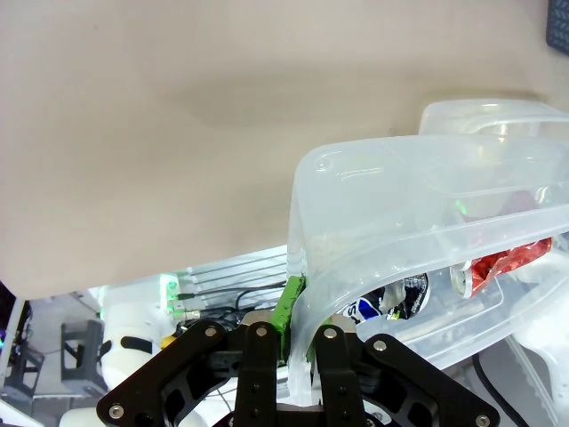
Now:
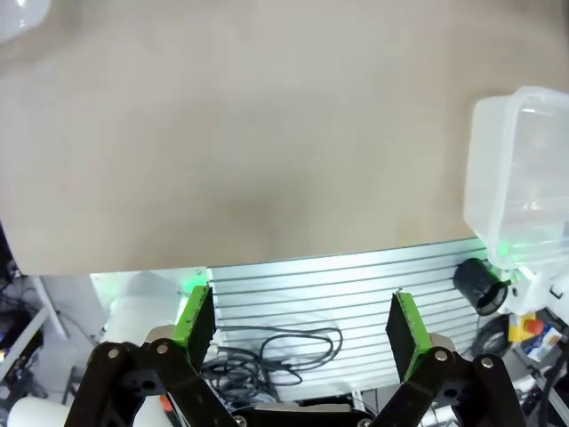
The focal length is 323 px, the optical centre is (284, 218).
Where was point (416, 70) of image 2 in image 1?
[365, 84]
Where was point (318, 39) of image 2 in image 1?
[263, 67]
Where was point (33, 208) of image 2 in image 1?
[16, 252]
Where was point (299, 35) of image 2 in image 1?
[242, 65]
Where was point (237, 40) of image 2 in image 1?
[177, 79]
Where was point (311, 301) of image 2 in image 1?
[275, 259]
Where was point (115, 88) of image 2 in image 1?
[63, 143]
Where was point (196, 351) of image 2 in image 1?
on the gripper
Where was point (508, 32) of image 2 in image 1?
[471, 29]
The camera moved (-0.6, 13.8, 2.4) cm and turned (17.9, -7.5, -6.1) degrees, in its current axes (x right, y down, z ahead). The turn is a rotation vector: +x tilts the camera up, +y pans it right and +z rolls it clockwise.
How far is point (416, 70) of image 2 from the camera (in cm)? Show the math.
Match in image 1: (365, 84)
Lens distortion: too large to triangulate
Depth by eye ≈ 32.1 cm
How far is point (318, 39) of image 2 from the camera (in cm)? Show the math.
Match in image 1: (263, 67)
Lens distortion: too large to triangulate
Depth by eye ≈ 30.5 cm
